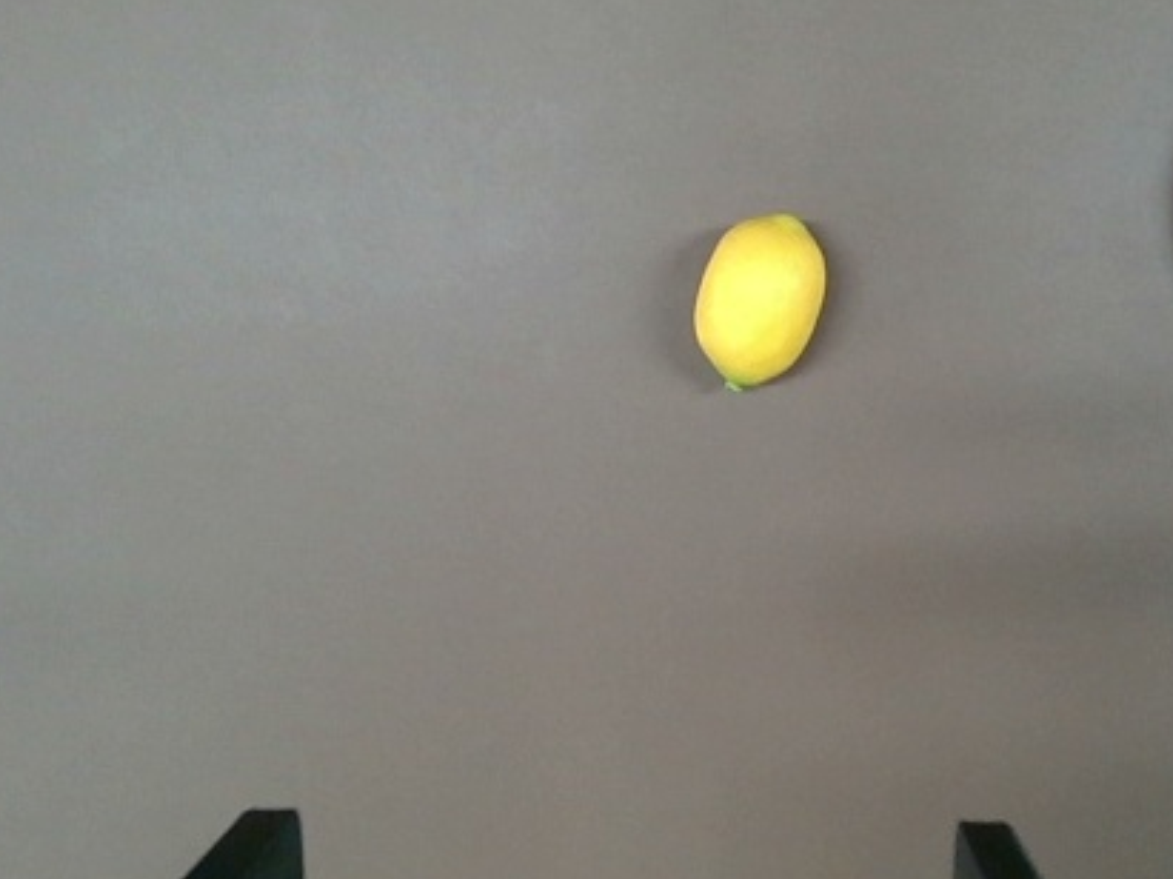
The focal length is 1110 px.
Q1. If the camera pans left, will the lemon drift toward the middle of the frame?
A: no
B: yes
A1. A

Q2. For someone behind the camera facing the same way, is the lemon on their right-hand side?
A: yes
B: no
A2. A

